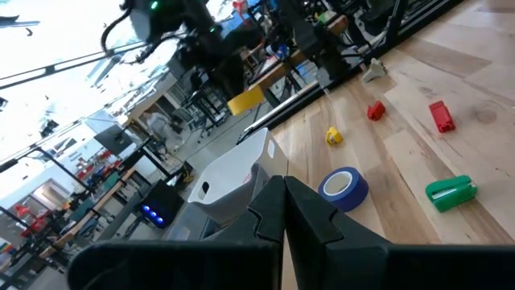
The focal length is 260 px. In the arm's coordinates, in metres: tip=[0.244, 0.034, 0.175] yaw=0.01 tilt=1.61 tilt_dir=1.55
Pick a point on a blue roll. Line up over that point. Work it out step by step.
Blue roll: pixel (344, 185)
Spot straight below the gripper: below the picture
Gap right in the picture ≈ 0.017 m
Gap up in the picture ≈ 0.217 m
Picture right, in the arm's axes = (cos(yaw), sin(yaw)) = (cos(0.01), sin(0.01)) = (1.000, 0.010)
Picture up, in the arm's axes = (-sin(yaw), cos(yaw)) = (-0.010, 1.000)
Move = gap right * picture right + gap up * picture up = 0.017 * (1.000, 0.010) + 0.217 * (-0.010, 1.000) = (0.015, 0.217) m
Target = tip + move = (0.244, 0.034) + (0.015, 0.217) = (0.259, 0.251) m
Distance to move = sqrt(0.015^2 + 0.217^2) = 0.218 m
Lined up to begin with (within 0.02 m)? 0.218 >= 0.02, so no
